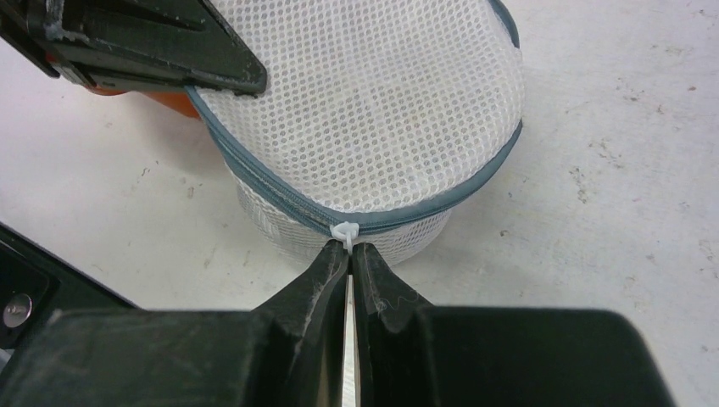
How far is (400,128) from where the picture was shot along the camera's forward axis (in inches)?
6.47

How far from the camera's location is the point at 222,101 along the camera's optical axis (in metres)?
0.169

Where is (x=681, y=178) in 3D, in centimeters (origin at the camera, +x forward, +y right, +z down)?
(26.1, 23.3, -1.8)

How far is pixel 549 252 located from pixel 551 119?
10.8cm

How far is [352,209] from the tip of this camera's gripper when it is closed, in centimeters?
1.6

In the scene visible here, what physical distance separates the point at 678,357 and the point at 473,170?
20.3 centimetres

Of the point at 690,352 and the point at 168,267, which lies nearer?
the point at 690,352

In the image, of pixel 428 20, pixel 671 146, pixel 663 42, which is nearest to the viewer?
pixel 428 20

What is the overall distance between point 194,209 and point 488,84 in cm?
27.6

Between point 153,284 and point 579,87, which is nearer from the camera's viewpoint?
point 579,87

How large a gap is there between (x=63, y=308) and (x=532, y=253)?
0.406 meters

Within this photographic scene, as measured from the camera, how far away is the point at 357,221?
144mm

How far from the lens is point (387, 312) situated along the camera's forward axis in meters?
0.076

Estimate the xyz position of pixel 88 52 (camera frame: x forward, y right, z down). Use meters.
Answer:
(0.143, -0.106, -0.059)

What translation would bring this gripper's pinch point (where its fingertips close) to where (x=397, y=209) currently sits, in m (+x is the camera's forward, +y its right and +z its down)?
(0.001, 0.020, -0.016)

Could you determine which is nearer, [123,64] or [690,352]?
[123,64]

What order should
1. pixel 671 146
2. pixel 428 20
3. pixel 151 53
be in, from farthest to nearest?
pixel 671 146, pixel 428 20, pixel 151 53

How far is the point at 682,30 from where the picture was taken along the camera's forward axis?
0.968ft

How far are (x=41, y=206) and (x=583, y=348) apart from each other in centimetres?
49.2

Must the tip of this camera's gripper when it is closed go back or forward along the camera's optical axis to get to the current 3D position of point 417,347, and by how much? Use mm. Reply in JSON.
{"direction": "back", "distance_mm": 110}

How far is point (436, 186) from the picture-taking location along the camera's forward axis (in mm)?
154

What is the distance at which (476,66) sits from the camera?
0.173m

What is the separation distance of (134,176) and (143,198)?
2.9cm

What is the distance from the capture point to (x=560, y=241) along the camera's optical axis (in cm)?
26.5

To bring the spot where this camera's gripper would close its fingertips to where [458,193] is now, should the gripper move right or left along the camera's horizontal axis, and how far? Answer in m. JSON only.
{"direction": "right", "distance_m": 0.046}

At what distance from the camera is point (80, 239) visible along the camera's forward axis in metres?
0.355

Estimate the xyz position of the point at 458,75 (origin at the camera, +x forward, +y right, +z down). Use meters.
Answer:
(0.173, 0.048, -0.060)
